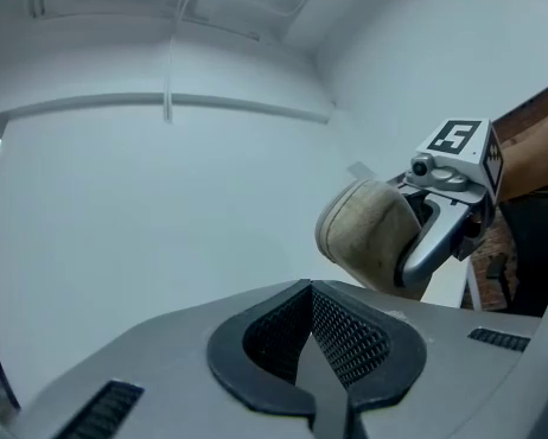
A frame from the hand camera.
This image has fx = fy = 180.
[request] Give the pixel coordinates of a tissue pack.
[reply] I can't tell, because I don't see any tissue pack.
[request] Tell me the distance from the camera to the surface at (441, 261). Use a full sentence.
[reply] From the look of it, the surface at (441, 261) is 11.6 cm from the camera.
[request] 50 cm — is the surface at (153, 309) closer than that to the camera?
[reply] No
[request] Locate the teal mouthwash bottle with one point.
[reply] I don't see a teal mouthwash bottle.
